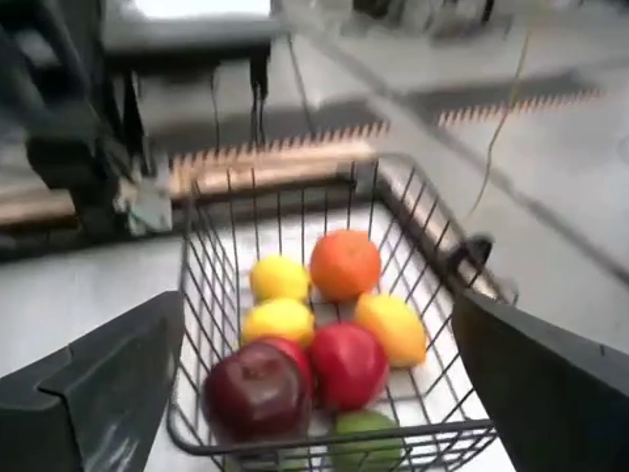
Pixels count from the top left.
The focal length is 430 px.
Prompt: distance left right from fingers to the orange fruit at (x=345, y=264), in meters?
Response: 0.042m to the right

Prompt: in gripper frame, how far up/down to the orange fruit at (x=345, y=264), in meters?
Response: 0.082m down

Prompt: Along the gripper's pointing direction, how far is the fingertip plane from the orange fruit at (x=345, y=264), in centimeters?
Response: ~21.7cm

